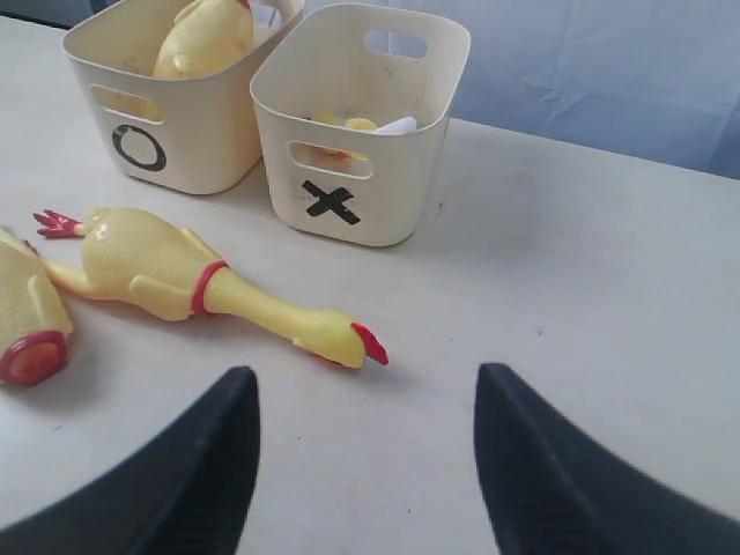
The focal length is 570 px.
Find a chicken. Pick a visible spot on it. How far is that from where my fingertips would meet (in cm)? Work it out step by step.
Where the fingertips would meet: at (366, 404), depth ~ 12.0 cm
Chicken: at (37, 326), depth ~ 42.8 cm
Forward = object depth - fingertip depth = 42.8 - 12.0 = 30.8 cm
Right of the fingertips ~ -24.6 cm
Down from the fingertips ~ 2.3 cm
Distance = sqrt(forward**2 + right**2 + down**2) = sqrt(30.8**2 + (-24.6)**2 + 2.3**2) = 39.5 cm
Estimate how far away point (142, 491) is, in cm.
7.3
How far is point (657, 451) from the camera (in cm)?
43.5
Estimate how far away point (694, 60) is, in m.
0.734
